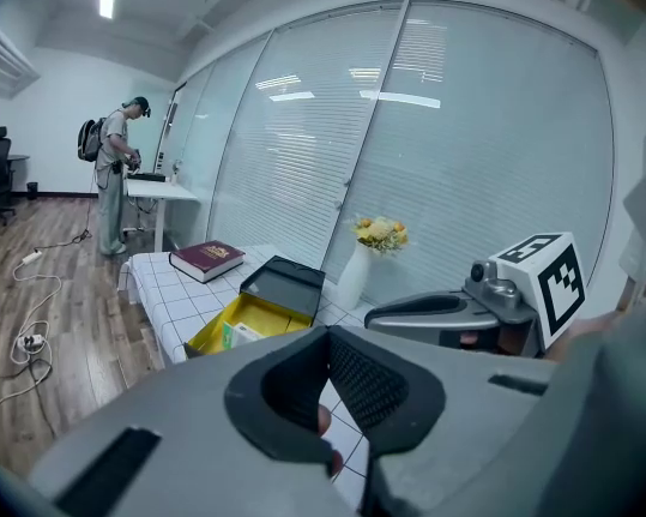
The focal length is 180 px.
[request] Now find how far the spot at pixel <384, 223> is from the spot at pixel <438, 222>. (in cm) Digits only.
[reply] 23.7
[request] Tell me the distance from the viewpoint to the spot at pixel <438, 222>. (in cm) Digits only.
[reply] 58.3
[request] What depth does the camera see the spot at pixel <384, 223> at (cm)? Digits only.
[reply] 53.1
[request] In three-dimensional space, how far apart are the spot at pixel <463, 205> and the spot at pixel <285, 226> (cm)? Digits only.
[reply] 79.9
